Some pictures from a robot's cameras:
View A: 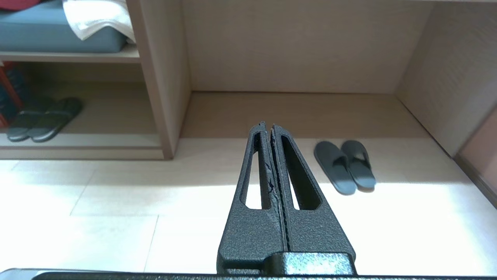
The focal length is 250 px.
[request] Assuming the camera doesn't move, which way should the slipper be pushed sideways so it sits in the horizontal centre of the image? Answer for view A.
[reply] left
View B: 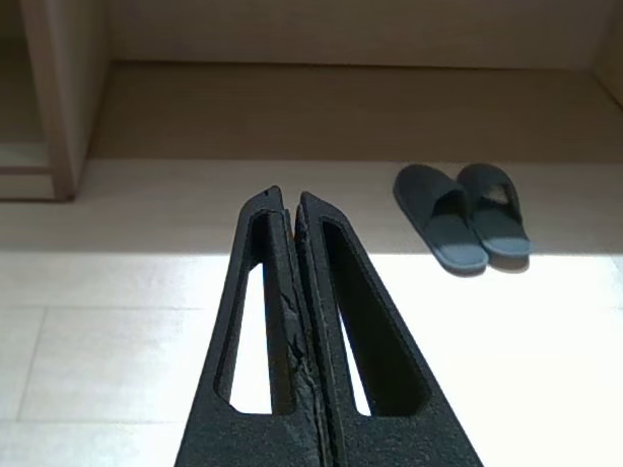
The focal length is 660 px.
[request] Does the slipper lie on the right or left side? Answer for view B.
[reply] right
